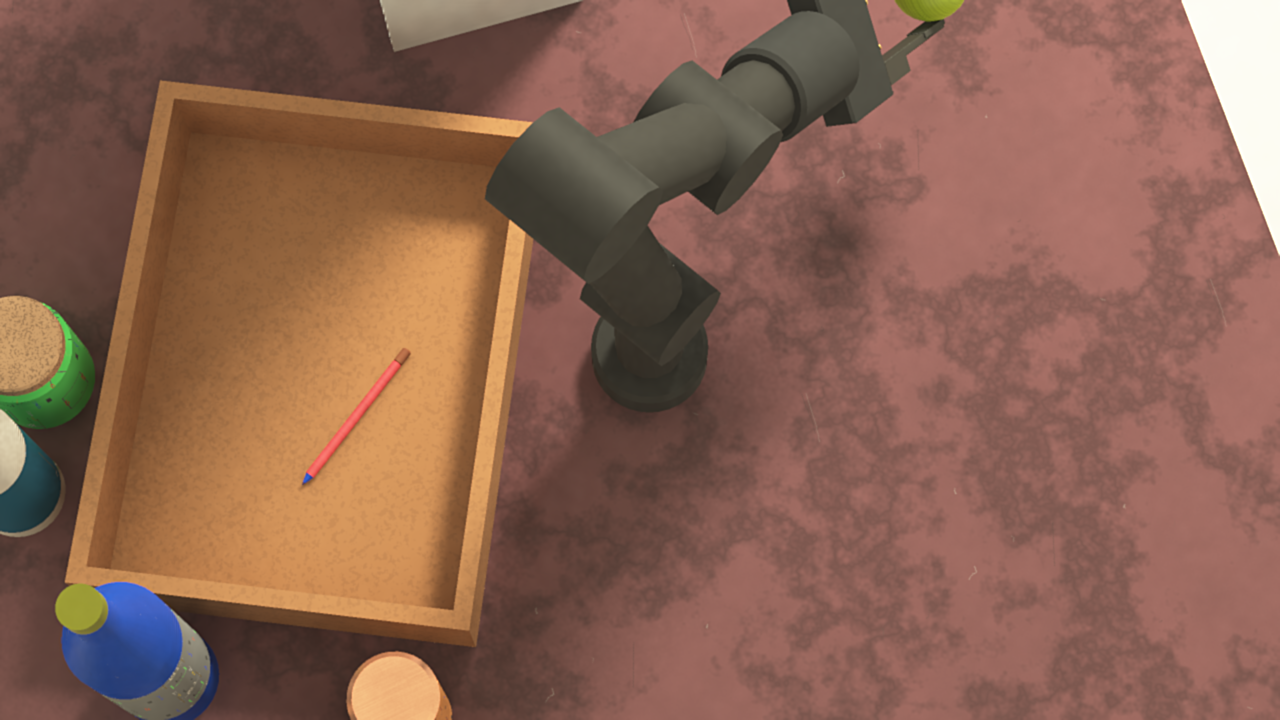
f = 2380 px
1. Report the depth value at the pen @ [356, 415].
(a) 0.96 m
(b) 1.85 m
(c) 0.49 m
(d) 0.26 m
(b) 1.85 m
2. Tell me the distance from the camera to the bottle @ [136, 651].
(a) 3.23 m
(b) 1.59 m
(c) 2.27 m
(b) 1.59 m
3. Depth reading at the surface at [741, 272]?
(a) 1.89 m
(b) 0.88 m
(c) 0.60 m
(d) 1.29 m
(a) 1.89 m
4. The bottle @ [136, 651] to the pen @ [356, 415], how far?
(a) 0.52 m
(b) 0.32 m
(b) 0.32 m
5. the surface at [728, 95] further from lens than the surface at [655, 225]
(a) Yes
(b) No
(b) No
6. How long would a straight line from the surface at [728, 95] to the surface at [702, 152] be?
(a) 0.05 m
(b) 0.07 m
(b) 0.07 m
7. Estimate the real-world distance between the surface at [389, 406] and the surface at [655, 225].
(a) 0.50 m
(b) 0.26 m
(b) 0.26 m
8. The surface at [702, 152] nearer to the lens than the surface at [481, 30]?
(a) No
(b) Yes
(b) Yes
